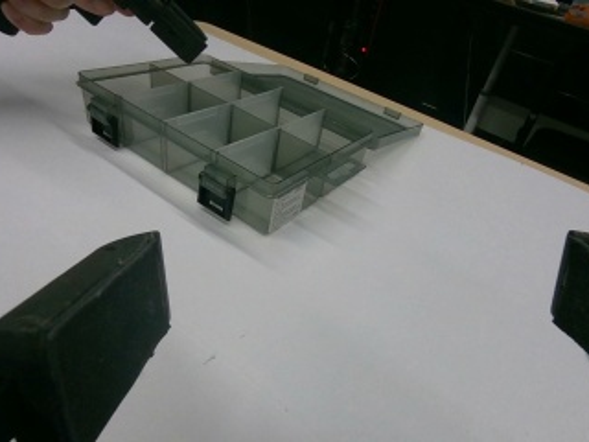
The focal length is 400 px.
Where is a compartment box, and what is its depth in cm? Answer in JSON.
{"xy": [262, 135], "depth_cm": 28.7}
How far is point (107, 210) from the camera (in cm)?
24.9
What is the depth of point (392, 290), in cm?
25.0
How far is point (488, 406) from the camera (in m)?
0.198
